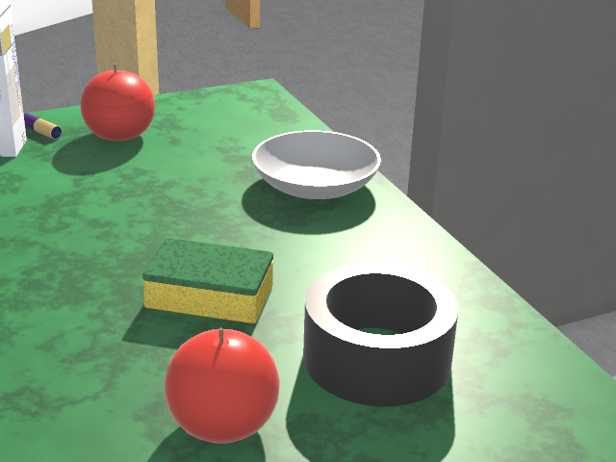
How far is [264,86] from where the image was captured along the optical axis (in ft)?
3.84

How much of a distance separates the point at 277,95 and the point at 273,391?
578 mm

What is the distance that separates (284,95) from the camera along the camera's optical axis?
1.15 m

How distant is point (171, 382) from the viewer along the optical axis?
618 millimetres

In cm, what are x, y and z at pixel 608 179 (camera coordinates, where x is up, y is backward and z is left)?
(11.3, -224.9, -66.2)

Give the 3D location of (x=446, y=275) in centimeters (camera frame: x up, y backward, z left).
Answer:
(-3.6, -82.3, -11.2)

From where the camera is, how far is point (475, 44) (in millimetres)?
1927

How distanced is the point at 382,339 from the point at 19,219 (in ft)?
1.25

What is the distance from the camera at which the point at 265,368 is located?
621 mm

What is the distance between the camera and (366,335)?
66.5 cm

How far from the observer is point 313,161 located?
0.98 meters

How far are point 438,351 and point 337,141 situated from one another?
0.36m

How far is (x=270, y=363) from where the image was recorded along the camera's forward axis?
0.63m

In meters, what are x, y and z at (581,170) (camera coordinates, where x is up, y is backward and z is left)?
(0.130, -2.202, -0.590)

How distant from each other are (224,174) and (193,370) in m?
0.39

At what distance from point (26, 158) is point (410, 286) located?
0.45 m

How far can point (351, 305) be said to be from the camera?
0.74 m
